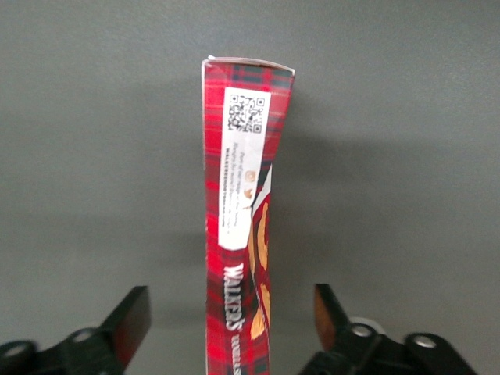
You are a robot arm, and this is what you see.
| gripper line-up move for the box near (240, 219) | 1 cm to the right; 4 cm up |
